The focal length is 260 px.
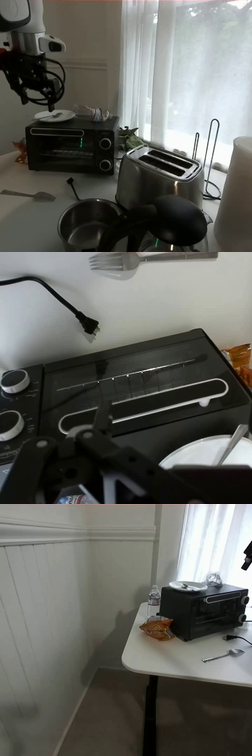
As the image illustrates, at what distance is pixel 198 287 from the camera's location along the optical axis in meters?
0.452

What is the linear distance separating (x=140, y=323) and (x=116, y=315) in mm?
48

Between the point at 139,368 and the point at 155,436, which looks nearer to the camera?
the point at 155,436

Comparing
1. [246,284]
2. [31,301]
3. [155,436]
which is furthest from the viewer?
[246,284]

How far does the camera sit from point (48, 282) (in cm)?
40.7

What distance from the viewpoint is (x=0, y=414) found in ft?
1.172

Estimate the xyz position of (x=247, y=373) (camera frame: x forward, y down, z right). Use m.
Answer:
(0.524, -0.010, 0.251)

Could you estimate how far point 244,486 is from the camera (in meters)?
0.085

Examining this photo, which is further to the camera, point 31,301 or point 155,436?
point 31,301

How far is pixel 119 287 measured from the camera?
16.91 inches

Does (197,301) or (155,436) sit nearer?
(155,436)

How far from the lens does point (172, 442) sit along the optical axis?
339 millimetres

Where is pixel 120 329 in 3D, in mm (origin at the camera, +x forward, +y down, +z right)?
(472, -90, -10)

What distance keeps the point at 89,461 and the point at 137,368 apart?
325 millimetres

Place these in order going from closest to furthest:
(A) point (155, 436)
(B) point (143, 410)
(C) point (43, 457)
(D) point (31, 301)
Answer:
(C) point (43, 457)
(B) point (143, 410)
(A) point (155, 436)
(D) point (31, 301)

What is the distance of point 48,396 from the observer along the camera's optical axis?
0.399 m

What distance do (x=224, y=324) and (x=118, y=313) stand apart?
214mm

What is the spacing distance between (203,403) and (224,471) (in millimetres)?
232

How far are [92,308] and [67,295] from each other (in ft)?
0.152

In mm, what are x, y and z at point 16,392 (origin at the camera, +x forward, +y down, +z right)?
(408, 23, -171)

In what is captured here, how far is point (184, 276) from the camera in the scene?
1.432ft

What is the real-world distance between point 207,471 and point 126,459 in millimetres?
30

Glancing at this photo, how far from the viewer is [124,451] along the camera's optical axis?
9.5cm
